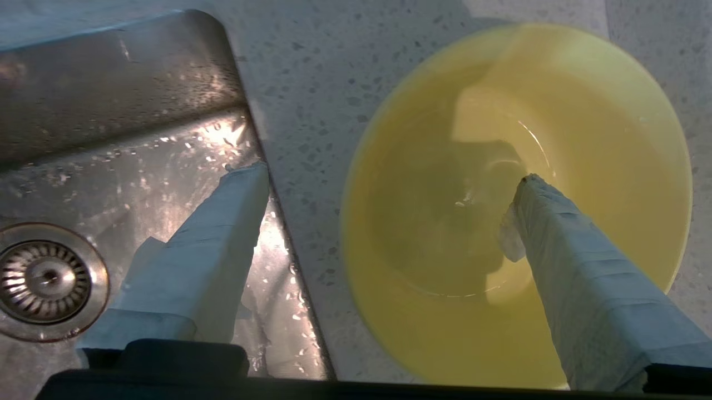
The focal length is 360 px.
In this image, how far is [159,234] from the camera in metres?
0.362

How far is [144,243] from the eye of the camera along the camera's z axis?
1.184 ft

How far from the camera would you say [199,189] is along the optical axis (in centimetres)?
35.9
